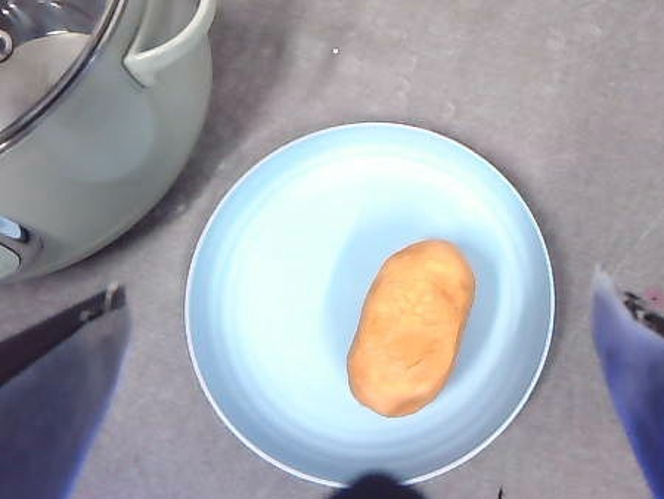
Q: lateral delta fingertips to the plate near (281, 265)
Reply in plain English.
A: Measured left/right from the fingertips, the plate sits 4.9 centimeters left.
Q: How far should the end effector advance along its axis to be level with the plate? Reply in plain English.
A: The remaining forward travel before the fingers are even with the plate is 22.7 centimeters.
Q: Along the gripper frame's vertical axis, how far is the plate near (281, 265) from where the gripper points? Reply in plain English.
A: The up/down offset of the plate near (281, 265) from the tool axis, in the gripper's frame, is 11.7 centimeters down.
